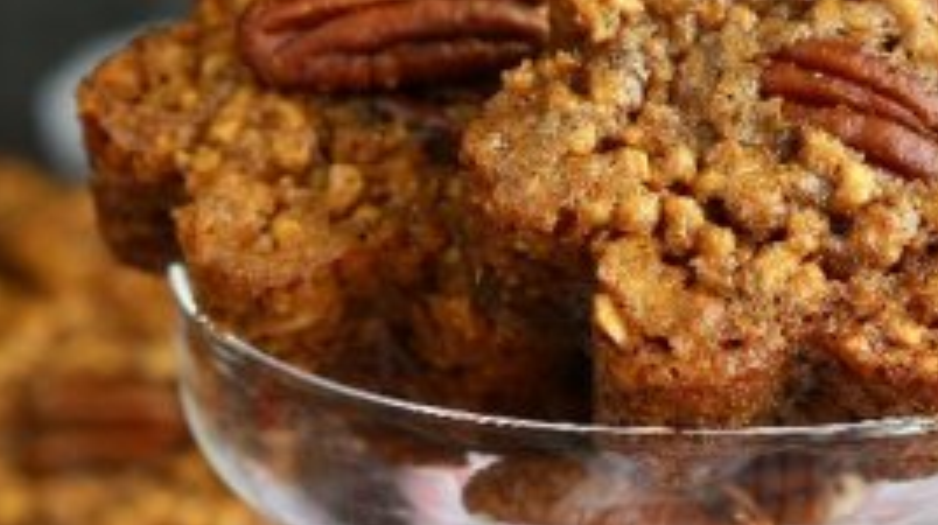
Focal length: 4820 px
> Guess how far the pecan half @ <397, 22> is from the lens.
0.541 m.
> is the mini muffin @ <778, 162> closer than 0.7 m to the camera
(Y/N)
Y.
